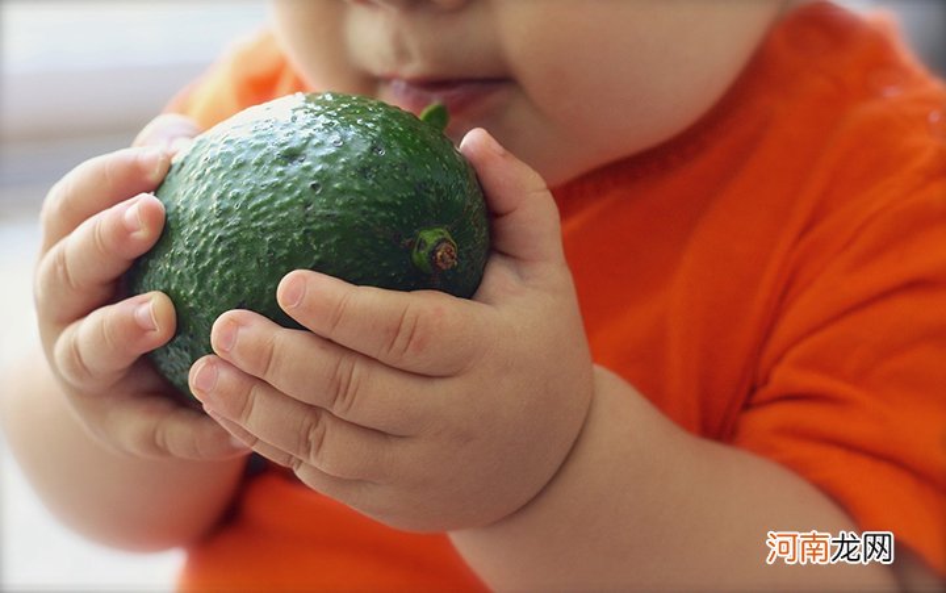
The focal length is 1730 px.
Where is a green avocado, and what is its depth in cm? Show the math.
Pixel: (309, 212)
Endpoints: (133, 264), (472, 170)
Apparent size = sqrt((472 - 133)^2 + (264 - 170)^2) = 352 px
Actual size: about 8.3 cm
Distance = focal length * actual size / apparent size = 1730 * 8.3 / 352 = 40.8 cm
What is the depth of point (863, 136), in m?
0.558
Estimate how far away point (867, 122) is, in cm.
56.2
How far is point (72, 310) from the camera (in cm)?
46.2
